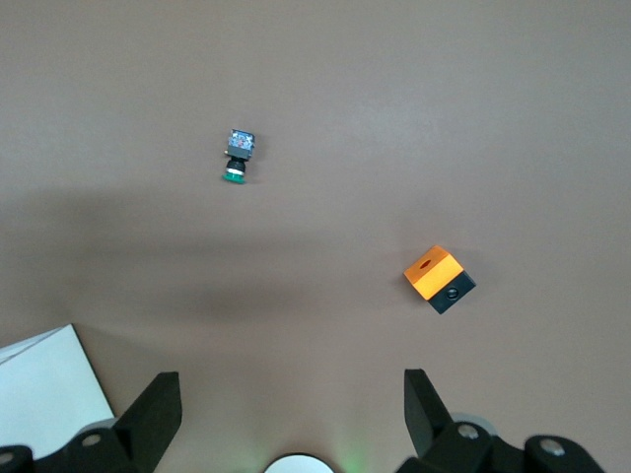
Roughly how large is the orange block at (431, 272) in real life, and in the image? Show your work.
Physical size ≈ 7.1 cm
Endpoints: (415, 287), (452, 255)
Size in the image = √((452 − 415)² + (287 − 255)²) = 49 px
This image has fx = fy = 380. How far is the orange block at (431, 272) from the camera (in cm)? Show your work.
Distance from the camera = focal length × physical size / size in the image = 380 × 7.1 / 49 = 55.1 cm
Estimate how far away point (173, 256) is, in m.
0.648
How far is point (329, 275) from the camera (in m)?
0.645
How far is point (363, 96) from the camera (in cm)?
59.4
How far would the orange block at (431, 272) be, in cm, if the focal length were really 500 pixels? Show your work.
Distance from the camera = focal length × physical size / size in the image = 500 × 7.1 / 49 = 72.4 cm
